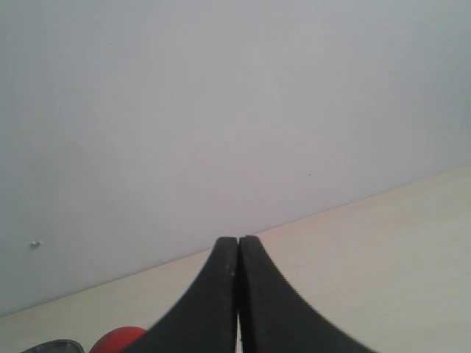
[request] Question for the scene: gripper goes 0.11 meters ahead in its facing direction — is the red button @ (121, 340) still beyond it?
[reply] yes
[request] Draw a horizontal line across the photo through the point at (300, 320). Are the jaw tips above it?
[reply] yes
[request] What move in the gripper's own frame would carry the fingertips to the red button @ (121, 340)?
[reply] left: 125 millimeters, then down: 255 millimeters, then forward: 214 millimeters
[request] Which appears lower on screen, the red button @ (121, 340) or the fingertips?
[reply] the red button @ (121, 340)
